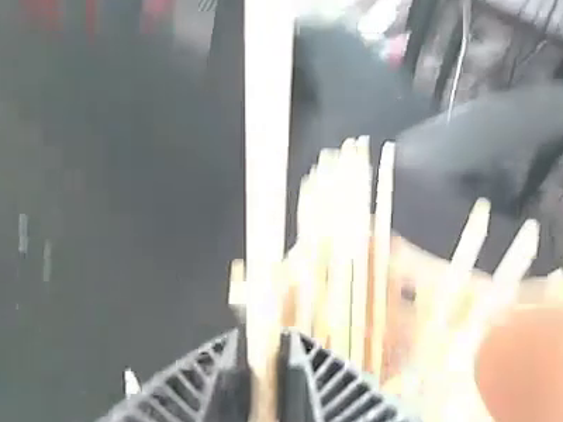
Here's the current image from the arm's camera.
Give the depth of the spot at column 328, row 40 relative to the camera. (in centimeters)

Around 102.3cm

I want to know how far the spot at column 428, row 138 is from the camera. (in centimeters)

Around 62.8cm

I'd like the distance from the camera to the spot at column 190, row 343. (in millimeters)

Around 368mm

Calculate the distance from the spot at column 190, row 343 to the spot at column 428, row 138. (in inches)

Around 14.1in

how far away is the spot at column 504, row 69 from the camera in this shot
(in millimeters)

Around 1804mm

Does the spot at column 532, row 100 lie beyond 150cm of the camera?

No

